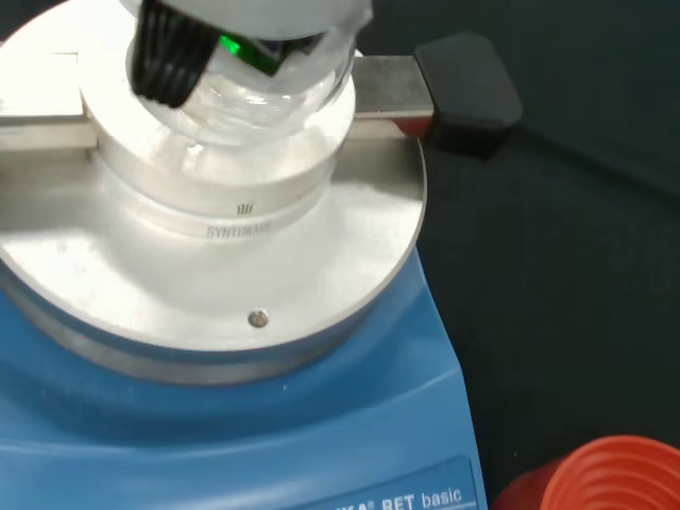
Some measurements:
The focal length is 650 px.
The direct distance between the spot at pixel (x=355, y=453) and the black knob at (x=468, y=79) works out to 126 mm.
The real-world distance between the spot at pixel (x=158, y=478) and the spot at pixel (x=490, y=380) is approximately 166 mm.
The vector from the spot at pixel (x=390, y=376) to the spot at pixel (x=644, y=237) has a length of 221 mm.
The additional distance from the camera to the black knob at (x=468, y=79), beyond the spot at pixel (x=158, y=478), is 33 mm.
